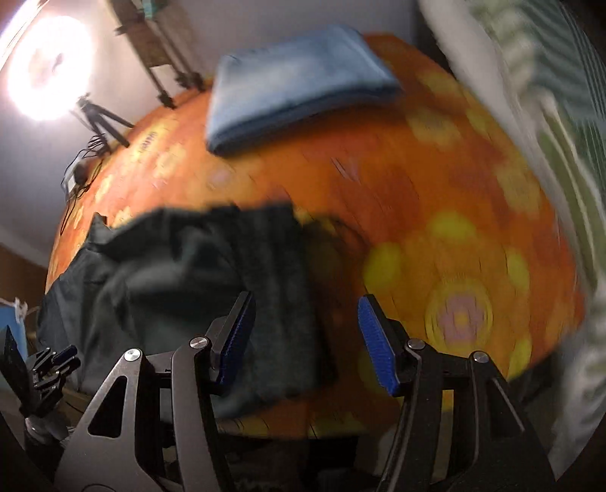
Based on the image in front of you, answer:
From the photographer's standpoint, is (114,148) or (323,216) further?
(114,148)

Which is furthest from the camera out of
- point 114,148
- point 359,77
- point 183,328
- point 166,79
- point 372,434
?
point 114,148

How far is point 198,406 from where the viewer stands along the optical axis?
45mm

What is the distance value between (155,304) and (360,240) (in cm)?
19.5

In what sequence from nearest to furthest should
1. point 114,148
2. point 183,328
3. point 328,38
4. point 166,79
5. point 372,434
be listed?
point 372,434
point 183,328
point 328,38
point 166,79
point 114,148

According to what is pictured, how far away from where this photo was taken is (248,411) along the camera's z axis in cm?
14.3

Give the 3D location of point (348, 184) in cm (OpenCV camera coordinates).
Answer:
(4.3, -5.2, 21.7)

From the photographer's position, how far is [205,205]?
25.1 cm

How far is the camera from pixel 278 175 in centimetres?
24.1

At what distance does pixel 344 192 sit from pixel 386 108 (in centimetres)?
14.3

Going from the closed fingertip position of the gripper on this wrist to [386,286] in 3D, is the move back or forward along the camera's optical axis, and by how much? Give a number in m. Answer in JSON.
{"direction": "forward", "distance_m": 0.043}

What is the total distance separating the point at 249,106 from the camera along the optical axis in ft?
0.84

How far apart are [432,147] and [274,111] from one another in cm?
18.1

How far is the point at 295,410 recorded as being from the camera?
148 millimetres

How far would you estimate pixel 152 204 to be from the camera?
284 millimetres

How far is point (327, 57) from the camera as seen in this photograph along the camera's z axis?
26.2 cm

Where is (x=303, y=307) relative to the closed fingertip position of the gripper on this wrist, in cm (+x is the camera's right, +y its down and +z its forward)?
(-0.1, 1.2, 3.0)

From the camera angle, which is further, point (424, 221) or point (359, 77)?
point (359, 77)

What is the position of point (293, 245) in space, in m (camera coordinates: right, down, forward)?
(-0.008, 0.005, 0.178)

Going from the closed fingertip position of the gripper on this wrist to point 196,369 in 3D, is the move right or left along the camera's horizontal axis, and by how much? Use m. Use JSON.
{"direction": "left", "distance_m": 0.035}

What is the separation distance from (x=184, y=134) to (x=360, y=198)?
0.32 meters

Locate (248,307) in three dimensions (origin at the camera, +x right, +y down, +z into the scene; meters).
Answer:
(-0.025, 0.031, 0.101)

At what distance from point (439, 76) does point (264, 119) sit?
0.29 metres

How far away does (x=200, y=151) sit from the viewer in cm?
29.7

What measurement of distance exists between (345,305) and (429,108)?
0.864 ft

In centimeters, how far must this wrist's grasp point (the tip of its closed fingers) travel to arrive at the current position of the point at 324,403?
9.2

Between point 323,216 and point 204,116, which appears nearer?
point 323,216
